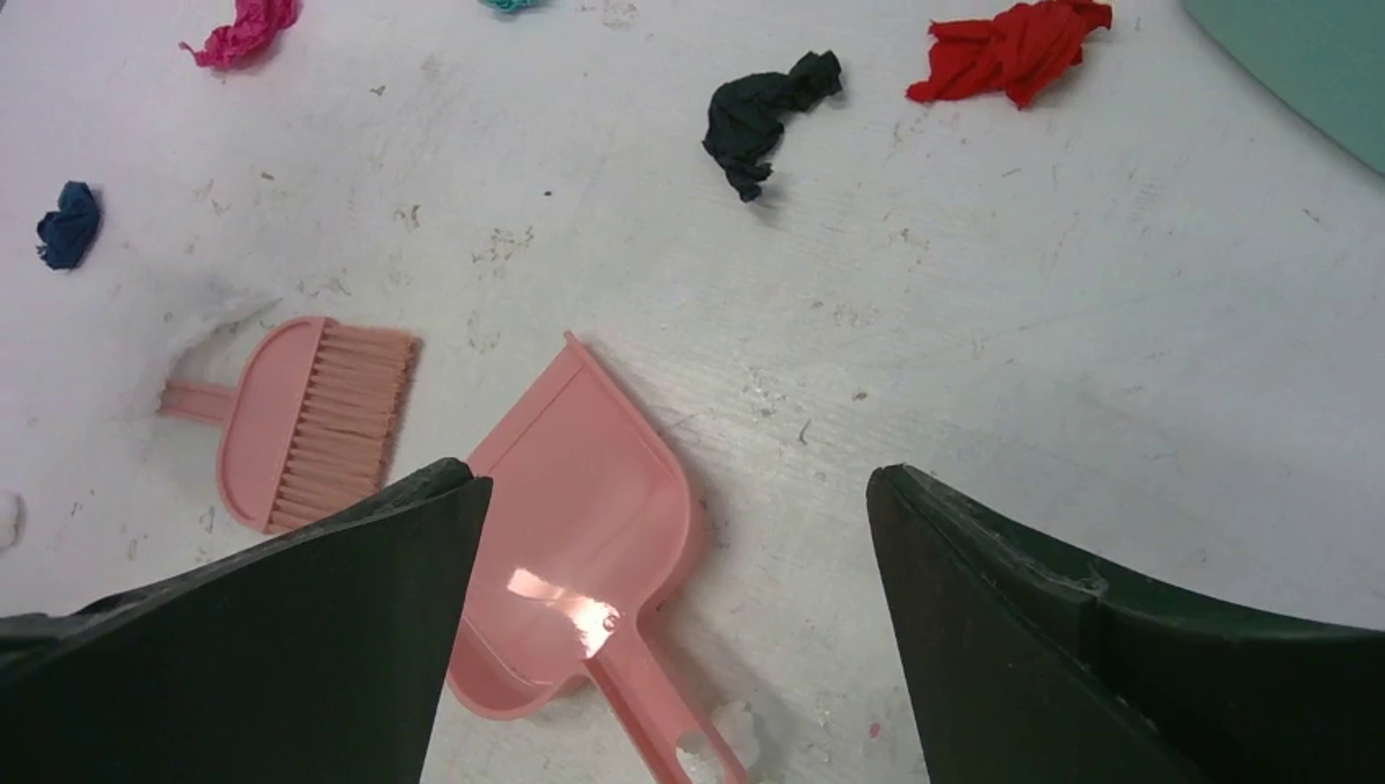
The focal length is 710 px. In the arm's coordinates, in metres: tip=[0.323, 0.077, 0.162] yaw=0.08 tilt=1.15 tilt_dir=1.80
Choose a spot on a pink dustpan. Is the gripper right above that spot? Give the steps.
Pink dustpan: pixel (574, 541)
Going straight down, the gripper lands at: (802, 525)
Gap right in the picture ~ -0.106 m
Gap up in the picture ~ -0.005 m
Picture right, in the arm's axes = (cos(yaw), sin(yaw)) = (cos(0.08), sin(0.08)) = (0.997, 0.080)
Picture up, in the arm's axes = (-sin(yaw), cos(yaw)) = (-0.080, 0.997)
Move = gap right * picture right + gap up * picture up = -0.106 * (0.997, 0.080) + (-0.005) * (-0.080, 0.997) = (-0.105, -0.013) m
Target = tip + move = (0.323, 0.077) + (-0.105, -0.013) = (0.218, 0.064) m
Length of the move = sqrt((-0.105)**2 + (-0.013)**2) = 0.106 m
Lined up (within 0.02 m)? 0.106 >= 0.02, so no
